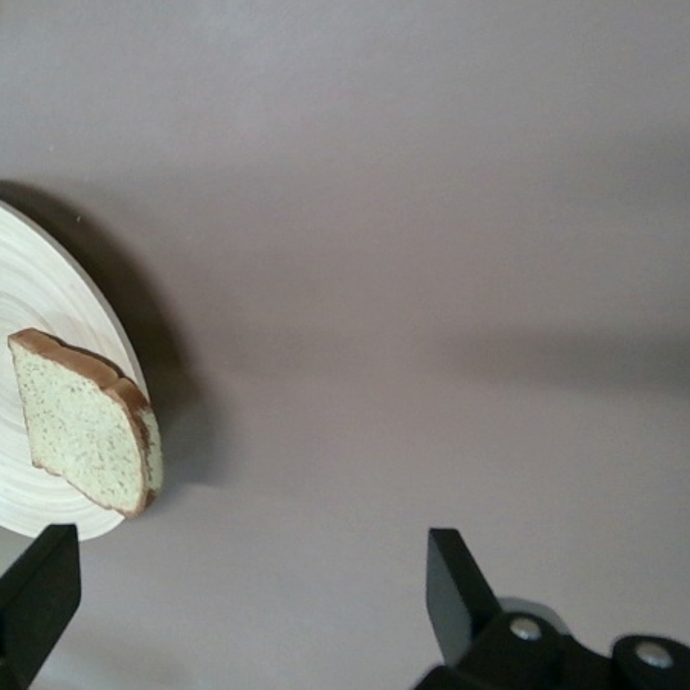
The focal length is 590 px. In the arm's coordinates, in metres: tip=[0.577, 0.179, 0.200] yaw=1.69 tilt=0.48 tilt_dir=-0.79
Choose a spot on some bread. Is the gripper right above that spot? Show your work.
Bread: pixel (81, 423)
Going straight down, the gripper lands at: (411, 297)
Error right in the image ~ -0.213 m
Error up in the image ~ -0.101 m
Image right, in the arm's axes = (cos(yaw), sin(yaw)) = (cos(1.69), sin(1.69)) = (-0.119, 0.993)
Image up, in the arm's axes = (-sin(yaw), cos(yaw)) = (-0.993, -0.119)
Move = error right * image right + error up * image up = -0.213 * (-0.119, 0.993) + (-0.101) * (-0.993, -0.119) = (0.126, -0.199) m
Goal = tip + move = (0.577, 0.179) + (0.126, -0.199) = (0.703, -0.020) m
Length of the move = sqrt(0.126**2 + (-0.199)**2) = 0.236 m
Lined up (within 0.02 m)? 0.236 >= 0.02, so no
